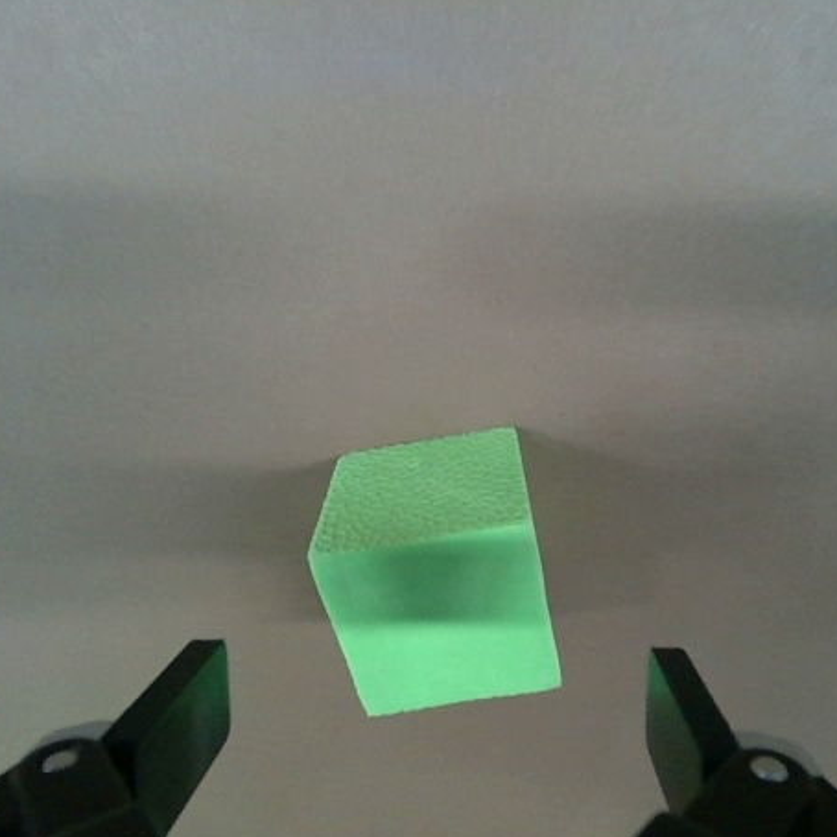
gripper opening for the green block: 5.9 centimeters.
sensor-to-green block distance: 19.0 centimeters.
